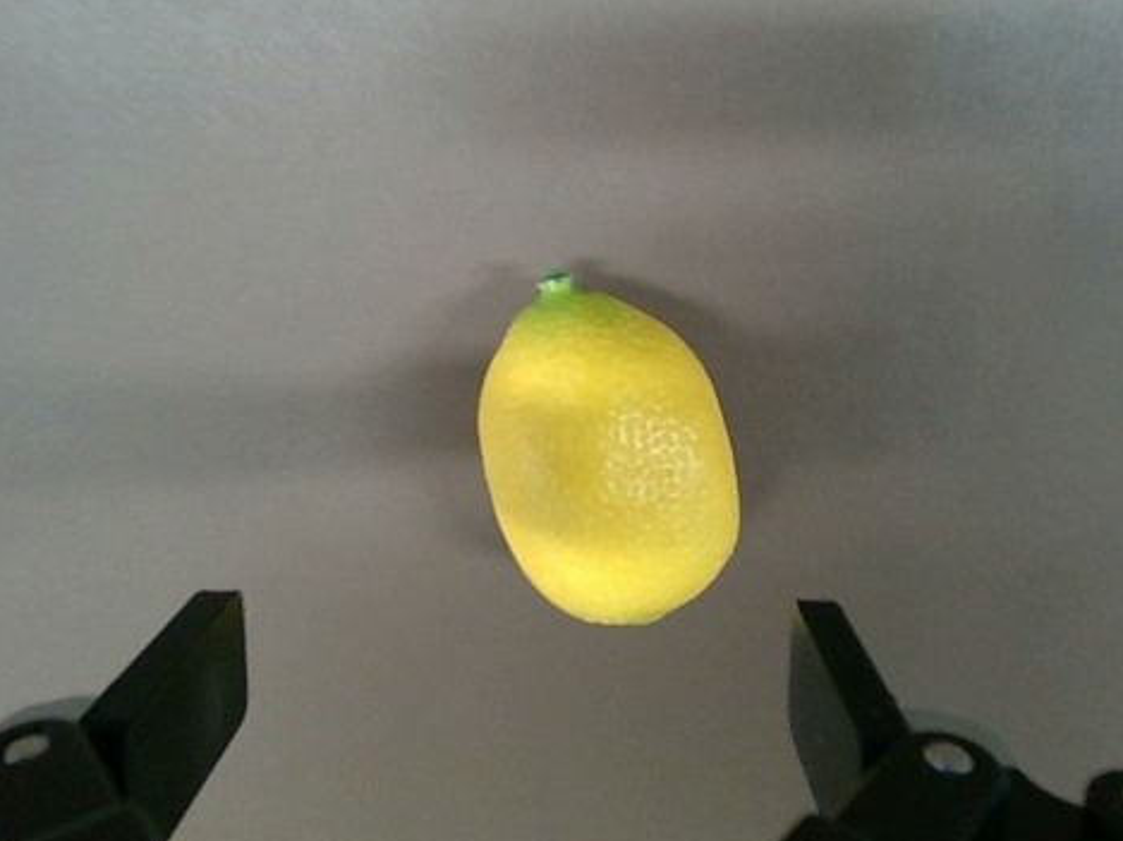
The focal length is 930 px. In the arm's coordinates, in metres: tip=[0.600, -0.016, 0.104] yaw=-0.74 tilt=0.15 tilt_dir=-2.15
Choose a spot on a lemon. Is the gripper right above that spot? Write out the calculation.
Lemon: pixel (604, 439)
Spot straight below the gripper: (527, 501)
Gap right in the image ≈ 0.018 m
Gap up in the image ≈ 0.016 m
Image right, in the arm's axes = (cos(yaw), sin(yaw)) = (cos(-0.74), sin(-0.74)) = (0.738, -0.674)
Image up, in the arm's axes = (-sin(yaw), cos(yaw)) = (0.674, 0.738)
Move = gap right × image right + gap up × image up = 0.018 × (0.738, -0.674) + 0.016 × (0.674, 0.738) = (0.024, 0.000) m
Goal = tip + move = (0.600, -0.016) + (0.024, 0.000) = (0.624, -0.016) m
Distance to move = √(0.024² + 0.000²) = 0.024 m
Lined up (within 0.02 m)? 0.024 ≥ 0.02, so no
